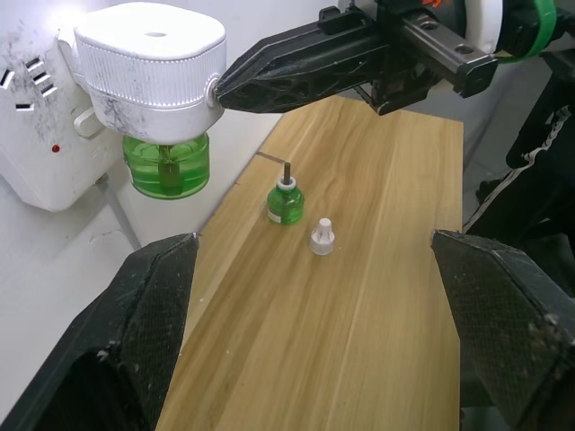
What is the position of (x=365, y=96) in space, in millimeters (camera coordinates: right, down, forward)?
(42, -61, 189)

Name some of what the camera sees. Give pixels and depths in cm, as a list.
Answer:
- small white cap (322, 237): 37.7 cm
- small red light (57, 149): 16.9 cm

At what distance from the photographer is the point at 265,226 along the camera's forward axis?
1.371 ft

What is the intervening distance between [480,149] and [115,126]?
100.2cm

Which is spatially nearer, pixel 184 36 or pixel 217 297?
pixel 184 36

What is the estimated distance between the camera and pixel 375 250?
0.395m

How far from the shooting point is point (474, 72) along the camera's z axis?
0.134m

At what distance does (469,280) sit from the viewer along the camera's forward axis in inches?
3.30

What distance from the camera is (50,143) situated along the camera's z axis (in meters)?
0.165

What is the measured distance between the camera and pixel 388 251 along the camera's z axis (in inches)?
15.49

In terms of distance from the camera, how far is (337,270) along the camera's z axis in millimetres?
374

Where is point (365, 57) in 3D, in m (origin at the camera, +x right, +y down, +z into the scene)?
(0.035, -0.068, 0.156)

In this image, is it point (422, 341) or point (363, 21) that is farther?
point (422, 341)

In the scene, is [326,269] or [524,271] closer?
[524,271]

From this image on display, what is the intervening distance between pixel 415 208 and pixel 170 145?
0.359 m

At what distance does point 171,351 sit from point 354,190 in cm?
40.9

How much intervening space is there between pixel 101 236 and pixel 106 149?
81mm

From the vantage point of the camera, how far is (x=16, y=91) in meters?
0.144
